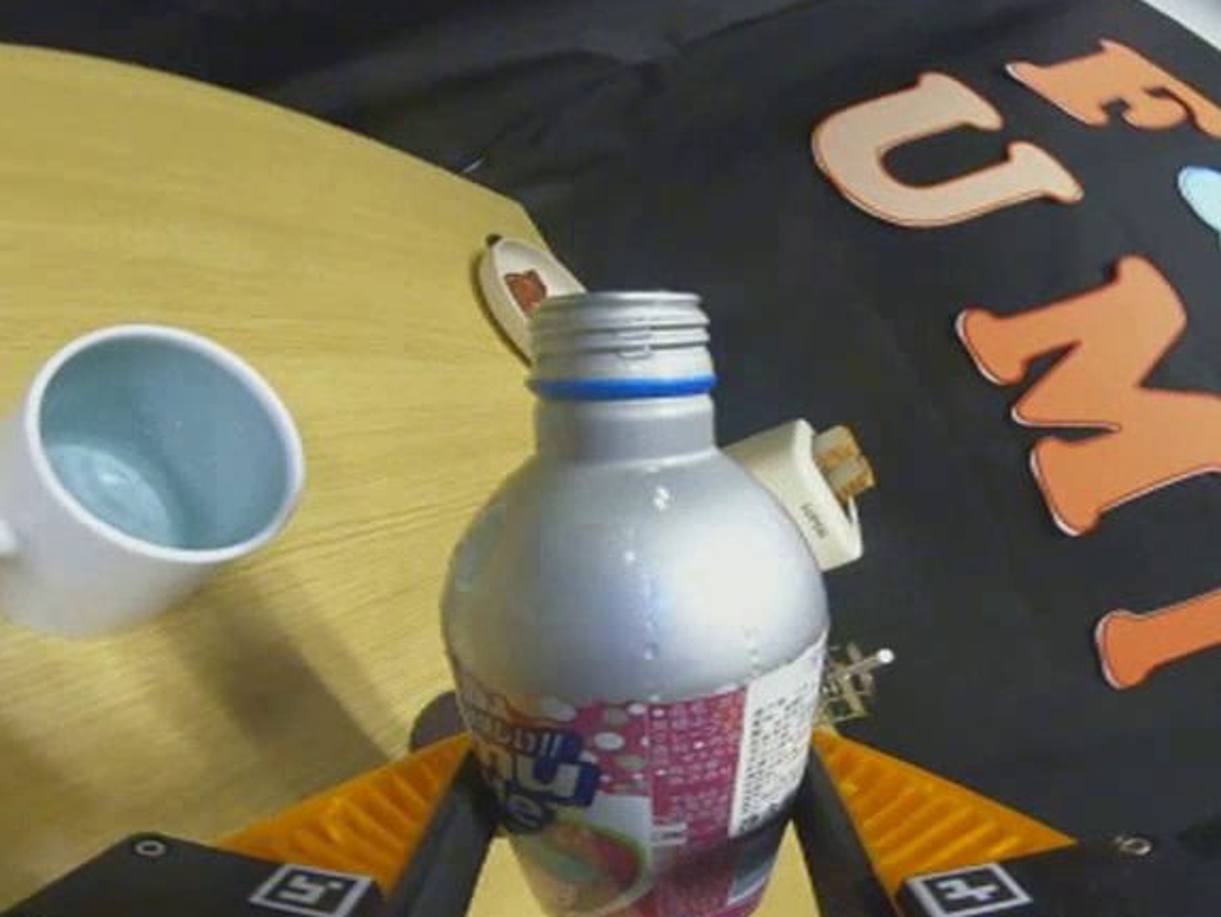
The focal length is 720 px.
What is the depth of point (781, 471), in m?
0.530
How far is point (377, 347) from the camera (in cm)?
42.2
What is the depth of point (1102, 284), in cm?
67.0
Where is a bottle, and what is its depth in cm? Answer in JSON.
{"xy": [632, 624], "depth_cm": 9.1}
